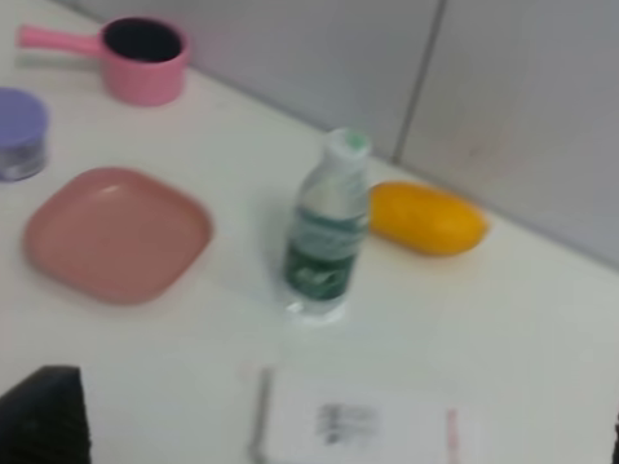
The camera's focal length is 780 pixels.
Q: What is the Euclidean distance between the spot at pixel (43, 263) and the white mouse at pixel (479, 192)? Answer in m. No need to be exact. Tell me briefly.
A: There isn't a white mouse in this view.
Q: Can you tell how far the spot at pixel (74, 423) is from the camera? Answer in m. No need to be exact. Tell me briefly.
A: From the viewpoint of this photo, the spot at pixel (74, 423) is 0.11 m away.
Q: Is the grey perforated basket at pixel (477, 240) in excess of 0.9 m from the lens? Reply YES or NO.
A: The camera can't see the grey perforated basket from here.
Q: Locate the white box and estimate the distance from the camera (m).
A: (366, 431), 0.56 m
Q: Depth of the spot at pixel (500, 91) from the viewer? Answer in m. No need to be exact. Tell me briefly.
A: From where the picture was taken, the spot at pixel (500, 91) is about 0.71 m away.
